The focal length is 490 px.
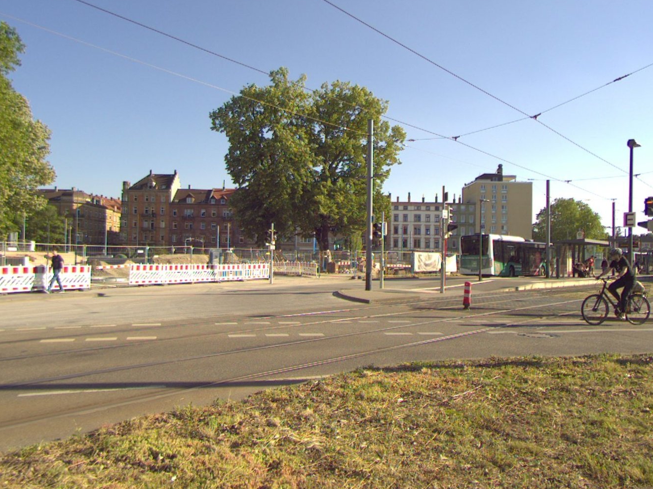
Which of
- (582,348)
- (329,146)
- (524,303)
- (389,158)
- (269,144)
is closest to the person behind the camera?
(582,348)

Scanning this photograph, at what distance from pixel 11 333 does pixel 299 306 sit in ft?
22.9

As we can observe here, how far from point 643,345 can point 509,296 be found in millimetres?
11078

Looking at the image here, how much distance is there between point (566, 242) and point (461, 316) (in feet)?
99.5

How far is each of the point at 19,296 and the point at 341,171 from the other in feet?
133

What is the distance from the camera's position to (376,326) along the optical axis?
10.2 metres

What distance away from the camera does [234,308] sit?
12836 millimetres

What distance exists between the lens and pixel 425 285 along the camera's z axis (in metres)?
23.0

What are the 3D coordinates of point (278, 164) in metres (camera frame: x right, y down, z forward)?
(-4.65, -7.45, 46.84)

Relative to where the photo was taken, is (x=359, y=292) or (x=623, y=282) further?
(x=359, y=292)

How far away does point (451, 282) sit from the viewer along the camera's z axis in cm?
2530

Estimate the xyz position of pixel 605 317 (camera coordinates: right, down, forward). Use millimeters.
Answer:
(6697, 1682, 11918)

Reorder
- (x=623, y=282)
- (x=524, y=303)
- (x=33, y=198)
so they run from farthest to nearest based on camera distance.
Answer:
(x=33, y=198) → (x=524, y=303) → (x=623, y=282)

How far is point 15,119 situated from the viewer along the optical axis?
3207 cm

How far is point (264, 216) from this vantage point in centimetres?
5131

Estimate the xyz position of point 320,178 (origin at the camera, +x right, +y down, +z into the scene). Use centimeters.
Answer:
(-67, -639, 4888)

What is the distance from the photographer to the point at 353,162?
53.7 meters

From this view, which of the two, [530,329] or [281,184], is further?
[281,184]

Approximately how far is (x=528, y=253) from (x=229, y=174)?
3098 cm

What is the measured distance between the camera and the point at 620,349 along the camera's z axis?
700 centimetres

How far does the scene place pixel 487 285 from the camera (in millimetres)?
23673

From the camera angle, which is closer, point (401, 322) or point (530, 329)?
point (530, 329)

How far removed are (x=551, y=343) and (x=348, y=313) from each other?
4824 millimetres
